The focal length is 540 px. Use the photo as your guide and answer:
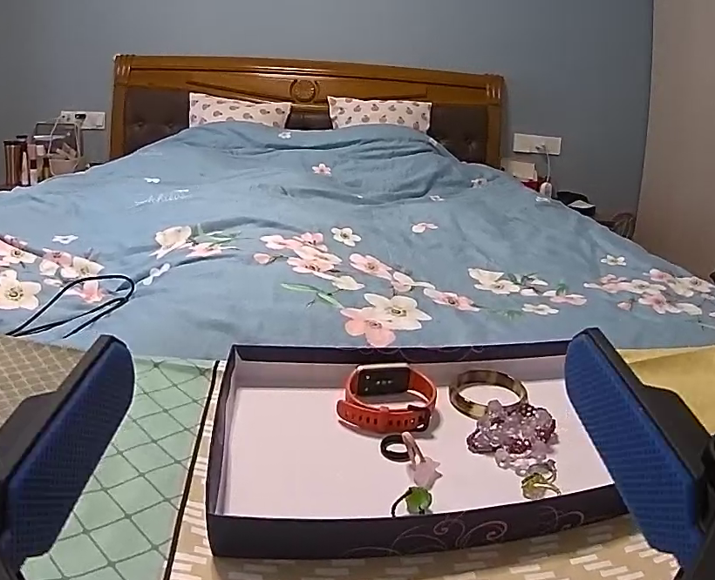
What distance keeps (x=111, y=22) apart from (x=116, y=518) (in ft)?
8.48

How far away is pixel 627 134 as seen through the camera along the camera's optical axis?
8.170ft

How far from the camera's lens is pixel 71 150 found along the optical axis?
2307mm

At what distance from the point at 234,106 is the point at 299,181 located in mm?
822

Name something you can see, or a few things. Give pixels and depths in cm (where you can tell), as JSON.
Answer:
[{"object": "purple bead bracelet", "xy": [510, 428]}, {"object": "gold bangle", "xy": [486, 391]}, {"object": "orange smart band", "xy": [387, 398]}, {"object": "pink charm", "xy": [425, 467], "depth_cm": 32.3}, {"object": "blue floral duvet", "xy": [255, 252], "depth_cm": 83.1}, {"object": "shallow dark-blue box", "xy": [413, 530], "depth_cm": 25.2}]

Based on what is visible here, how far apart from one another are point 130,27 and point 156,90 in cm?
38.0

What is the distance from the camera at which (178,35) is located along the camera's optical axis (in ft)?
7.25

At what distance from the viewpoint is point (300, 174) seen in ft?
5.42

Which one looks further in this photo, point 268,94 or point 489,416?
point 268,94

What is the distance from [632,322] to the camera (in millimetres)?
768

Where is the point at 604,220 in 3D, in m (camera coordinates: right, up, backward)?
(1.311, 0.323, -2.624)

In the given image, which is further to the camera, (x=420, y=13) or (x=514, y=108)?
(x=514, y=108)

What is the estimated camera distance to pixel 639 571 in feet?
0.77

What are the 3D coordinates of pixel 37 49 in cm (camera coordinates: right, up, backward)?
(-164.8, 114.8, -217.2)

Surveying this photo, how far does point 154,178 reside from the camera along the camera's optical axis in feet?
4.90

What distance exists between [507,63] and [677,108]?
90.4 centimetres

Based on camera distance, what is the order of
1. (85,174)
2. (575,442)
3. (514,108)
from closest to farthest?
(575,442), (85,174), (514,108)

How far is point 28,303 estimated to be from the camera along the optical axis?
705 millimetres
